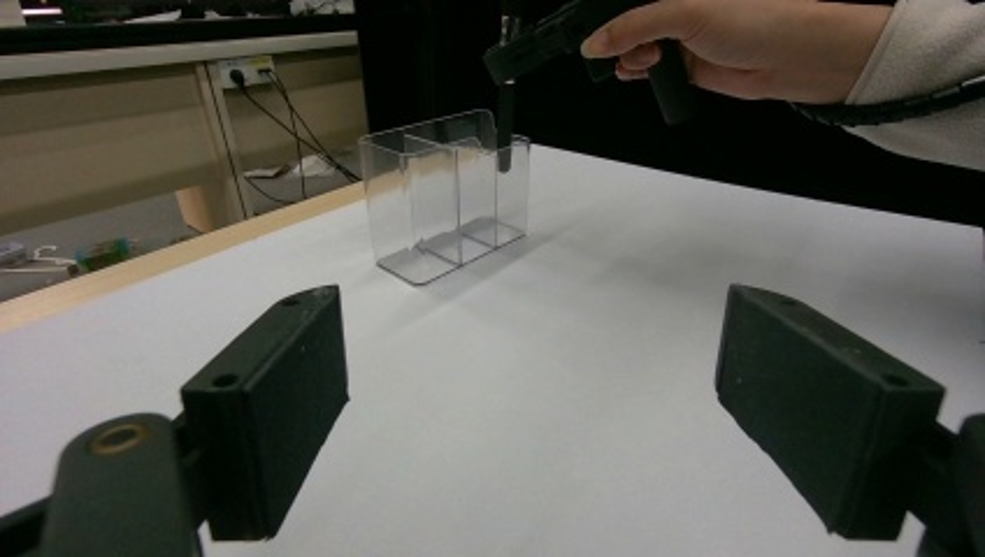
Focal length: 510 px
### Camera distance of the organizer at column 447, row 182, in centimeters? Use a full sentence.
The distance from the camera to the organizer at column 447, row 182 is 35.3 cm.

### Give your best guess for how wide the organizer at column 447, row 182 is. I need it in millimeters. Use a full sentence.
The width across the organizer at column 447, row 182 works out to 132 mm.

